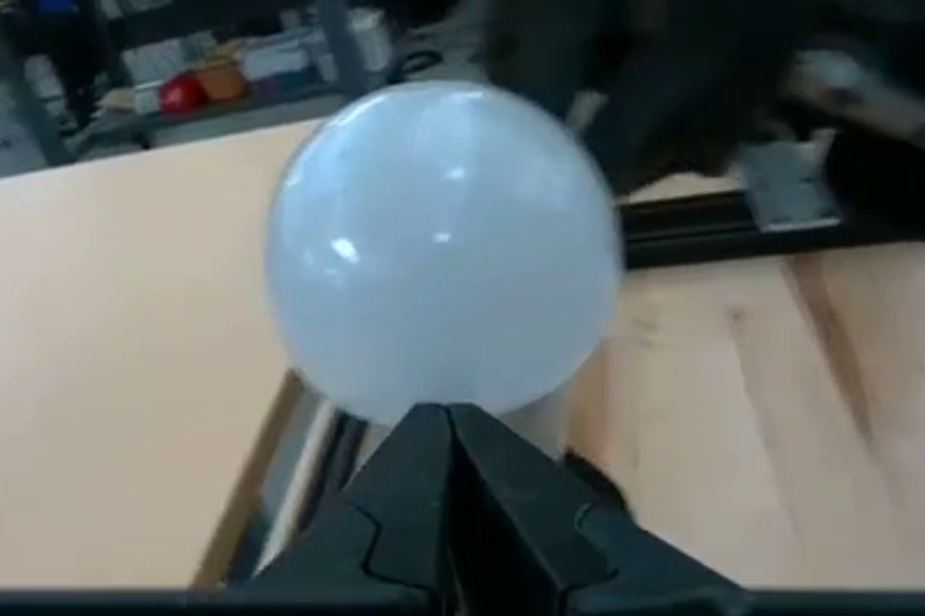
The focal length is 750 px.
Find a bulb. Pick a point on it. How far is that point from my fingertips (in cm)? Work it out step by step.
Where the fingertips would meet: pixel (447, 435), depth ≈ 11.0 cm
Bulb: pixel (446, 250), depth ≈ 11.7 cm
Ahead = object depth - fingertip depth = 11.7 - 11.0 = 0.7 cm
Right of the fingertips ≈ 0.1 cm
Down from the fingertips ≈ -2.8 cm
Distance = sqrt(ahead^2 + right^2 + down^2) = sqrt(0.7^2 + 0.1^2 + (-2.8)^2) = 2.9 cm
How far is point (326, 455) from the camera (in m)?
0.472
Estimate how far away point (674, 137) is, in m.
0.175
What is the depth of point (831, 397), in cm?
42.1
